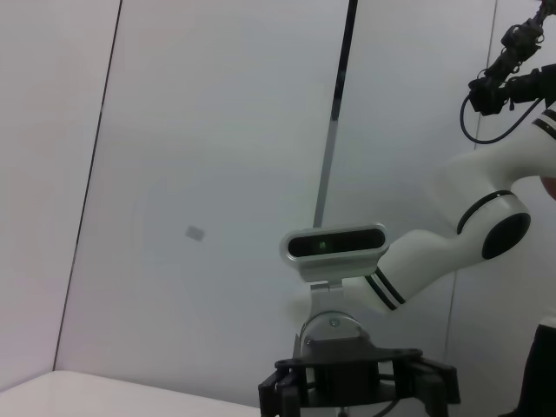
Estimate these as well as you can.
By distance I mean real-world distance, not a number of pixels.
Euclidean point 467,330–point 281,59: 2.6 feet
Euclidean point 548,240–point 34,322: 3.6 feet
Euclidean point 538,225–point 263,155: 2.4 feet
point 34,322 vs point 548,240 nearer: point 34,322
